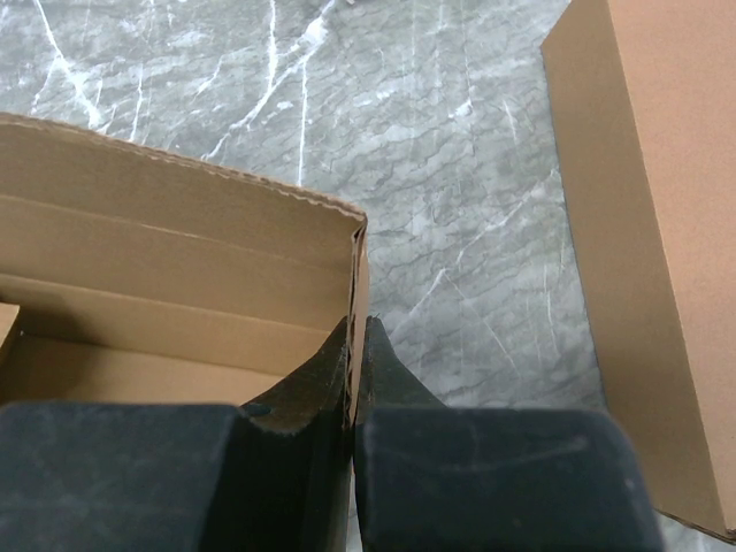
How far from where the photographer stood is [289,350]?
207 mm

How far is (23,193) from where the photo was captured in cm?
13.4

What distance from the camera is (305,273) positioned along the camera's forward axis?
0.496ft

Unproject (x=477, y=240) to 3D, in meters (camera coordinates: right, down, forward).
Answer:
(0.056, -0.018, 0.250)

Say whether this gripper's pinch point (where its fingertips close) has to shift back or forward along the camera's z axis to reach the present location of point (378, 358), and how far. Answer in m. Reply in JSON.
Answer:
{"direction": "back", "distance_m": 0.043}

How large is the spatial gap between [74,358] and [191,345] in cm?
6.0

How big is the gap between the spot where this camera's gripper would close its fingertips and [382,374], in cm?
5.4

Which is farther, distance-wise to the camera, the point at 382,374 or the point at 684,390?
the point at 684,390

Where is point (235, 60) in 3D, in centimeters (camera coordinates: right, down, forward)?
(-8.6, -12.9, 27.2)

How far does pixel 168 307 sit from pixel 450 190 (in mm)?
158

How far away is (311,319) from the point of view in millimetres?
181

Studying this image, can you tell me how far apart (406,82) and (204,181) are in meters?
0.189

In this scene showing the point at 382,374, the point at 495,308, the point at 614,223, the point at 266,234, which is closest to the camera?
the point at 382,374

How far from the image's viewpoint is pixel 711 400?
0.565 feet

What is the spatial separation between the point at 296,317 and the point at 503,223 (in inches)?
5.25

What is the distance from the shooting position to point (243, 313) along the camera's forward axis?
183 millimetres

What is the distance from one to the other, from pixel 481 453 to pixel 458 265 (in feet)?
0.718

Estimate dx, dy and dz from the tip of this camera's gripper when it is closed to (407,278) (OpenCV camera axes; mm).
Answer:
(22, -16, 95)

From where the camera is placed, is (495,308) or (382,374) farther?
(495,308)

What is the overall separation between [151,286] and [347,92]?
0.537 feet

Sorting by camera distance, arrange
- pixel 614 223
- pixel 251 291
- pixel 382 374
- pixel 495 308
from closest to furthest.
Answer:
pixel 382 374
pixel 251 291
pixel 614 223
pixel 495 308

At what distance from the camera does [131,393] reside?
219 millimetres

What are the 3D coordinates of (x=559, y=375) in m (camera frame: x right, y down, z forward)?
(0.095, 0.053, 0.234)

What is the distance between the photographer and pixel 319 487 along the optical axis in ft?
0.188

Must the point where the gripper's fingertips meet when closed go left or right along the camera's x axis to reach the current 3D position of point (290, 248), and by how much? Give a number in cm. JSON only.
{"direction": "left", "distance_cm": 2.1}

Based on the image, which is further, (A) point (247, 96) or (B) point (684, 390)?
(A) point (247, 96)

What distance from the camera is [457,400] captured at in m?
0.230
